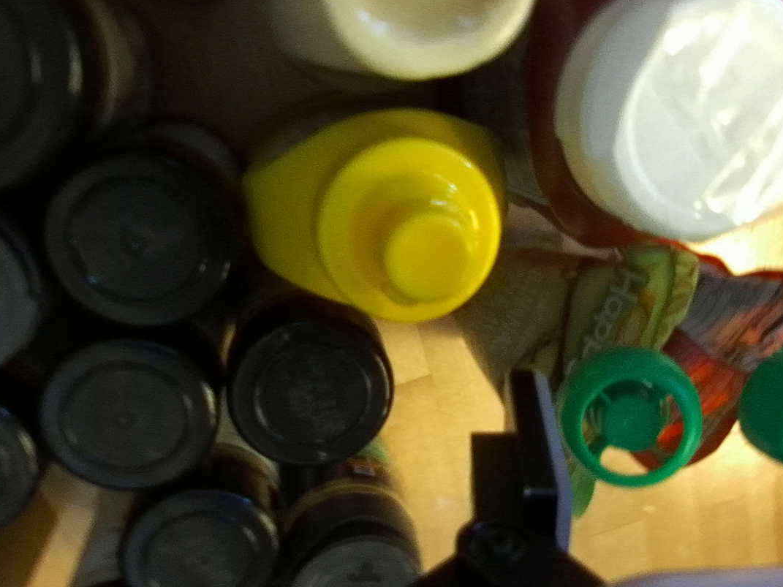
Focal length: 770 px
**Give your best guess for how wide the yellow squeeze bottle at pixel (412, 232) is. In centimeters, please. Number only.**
4.7

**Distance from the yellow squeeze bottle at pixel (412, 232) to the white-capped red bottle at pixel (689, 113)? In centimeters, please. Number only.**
6.2

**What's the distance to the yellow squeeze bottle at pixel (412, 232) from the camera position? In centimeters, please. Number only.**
14.7

